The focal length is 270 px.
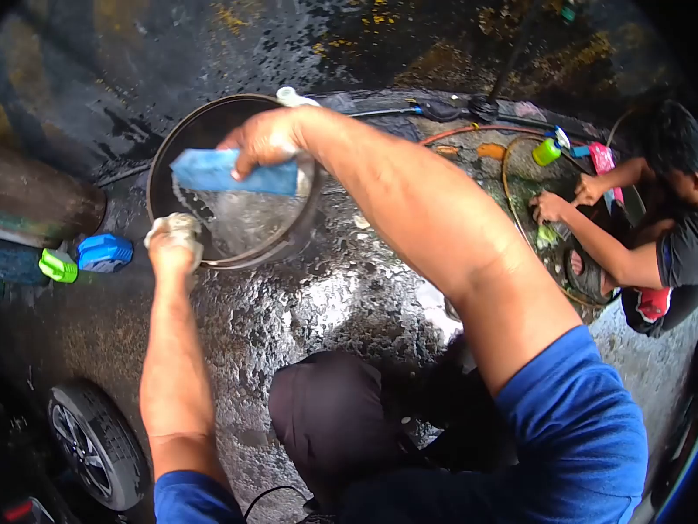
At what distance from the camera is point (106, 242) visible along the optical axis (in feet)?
2.024

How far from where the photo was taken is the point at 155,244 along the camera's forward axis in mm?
314

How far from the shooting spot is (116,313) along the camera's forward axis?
2.355ft

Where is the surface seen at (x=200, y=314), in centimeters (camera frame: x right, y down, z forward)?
(-44.5, 15.5, 70.7)

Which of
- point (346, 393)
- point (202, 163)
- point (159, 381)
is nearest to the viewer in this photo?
point (159, 381)

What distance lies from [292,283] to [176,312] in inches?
16.93

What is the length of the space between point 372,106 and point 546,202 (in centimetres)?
62.9

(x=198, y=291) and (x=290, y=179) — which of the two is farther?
(x=198, y=291)

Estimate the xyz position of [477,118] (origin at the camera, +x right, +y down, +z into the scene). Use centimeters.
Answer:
(46.6, -51.0, 77.7)

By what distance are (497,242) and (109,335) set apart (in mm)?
1202

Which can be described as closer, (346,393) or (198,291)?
(346,393)

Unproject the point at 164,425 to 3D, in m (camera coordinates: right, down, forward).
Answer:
(-0.215, 0.193, 0.217)

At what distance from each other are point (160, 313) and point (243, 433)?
0.597 metres

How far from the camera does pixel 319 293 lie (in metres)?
0.712

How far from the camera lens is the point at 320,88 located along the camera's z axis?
716 millimetres

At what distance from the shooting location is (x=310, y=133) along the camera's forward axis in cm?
24.3

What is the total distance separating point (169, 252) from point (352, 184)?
265mm

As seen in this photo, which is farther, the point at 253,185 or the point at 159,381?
the point at 253,185

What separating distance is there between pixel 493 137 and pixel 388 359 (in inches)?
32.67

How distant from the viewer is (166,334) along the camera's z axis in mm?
270

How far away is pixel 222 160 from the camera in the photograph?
0.299 metres

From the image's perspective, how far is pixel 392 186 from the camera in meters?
0.209

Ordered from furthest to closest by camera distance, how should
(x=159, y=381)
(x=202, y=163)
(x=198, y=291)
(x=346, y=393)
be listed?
1. (x=198, y=291)
2. (x=346, y=393)
3. (x=202, y=163)
4. (x=159, y=381)
